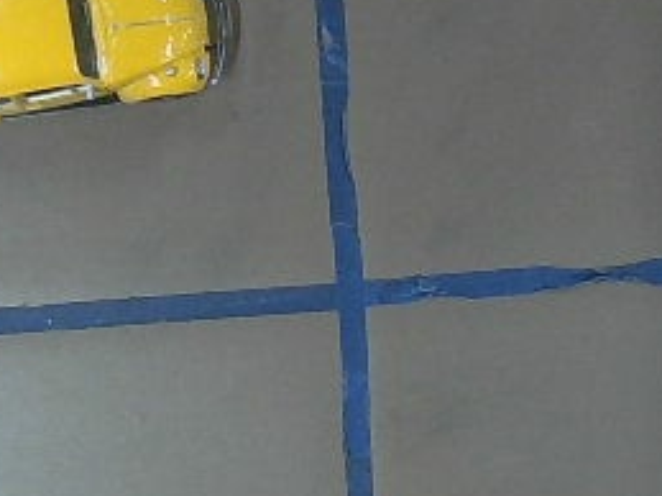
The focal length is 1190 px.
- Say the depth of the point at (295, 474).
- about 449 mm
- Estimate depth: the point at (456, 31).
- about 437 mm
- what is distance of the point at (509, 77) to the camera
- about 439 mm
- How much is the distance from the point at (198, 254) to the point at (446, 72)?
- about 111 mm
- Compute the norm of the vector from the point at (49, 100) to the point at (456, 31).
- about 145 mm
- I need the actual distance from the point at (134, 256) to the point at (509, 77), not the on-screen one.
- about 150 mm
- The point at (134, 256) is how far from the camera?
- about 438 mm
